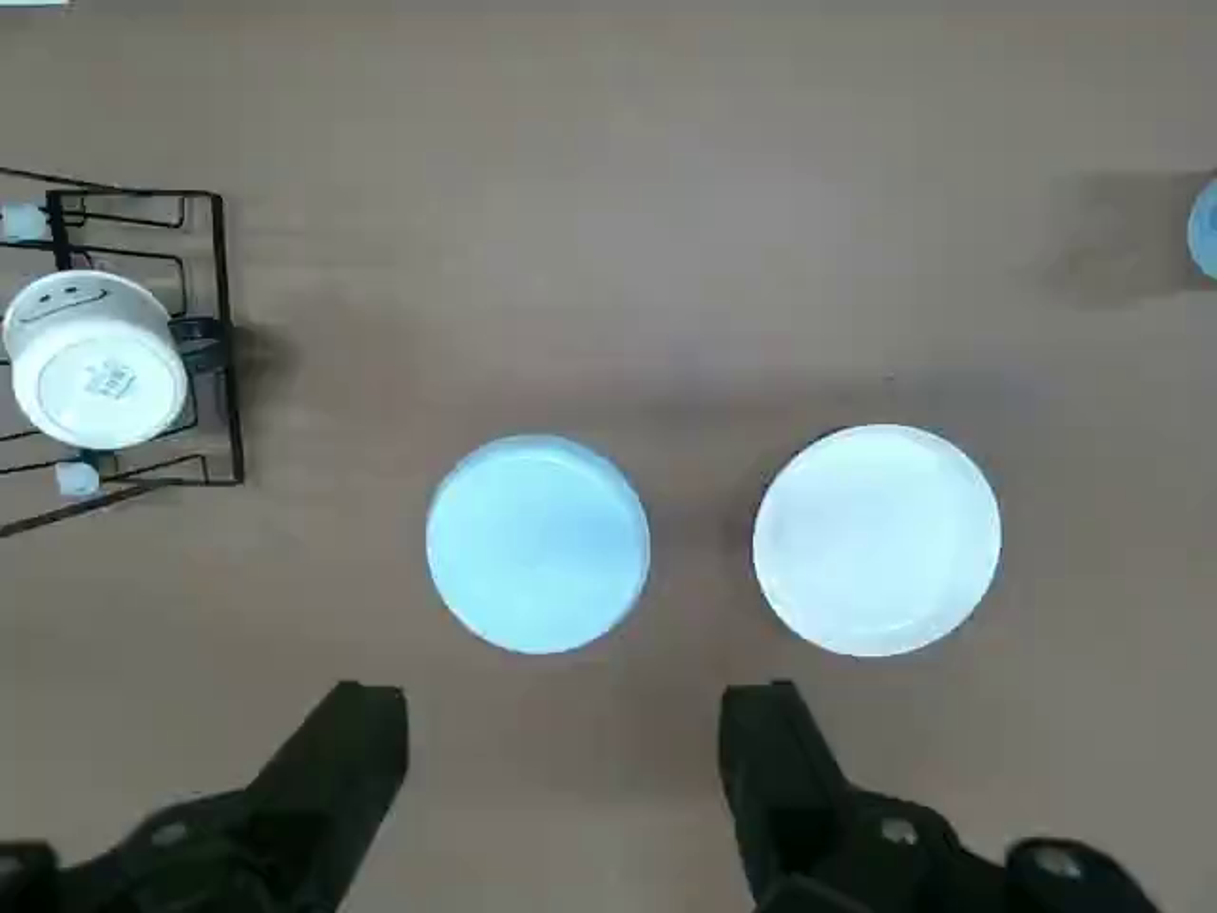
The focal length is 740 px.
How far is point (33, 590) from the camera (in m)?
0.64
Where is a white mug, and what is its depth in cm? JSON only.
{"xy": [101, 358], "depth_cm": 43.3}
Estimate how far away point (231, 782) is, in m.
0.66
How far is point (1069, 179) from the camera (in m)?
0.51
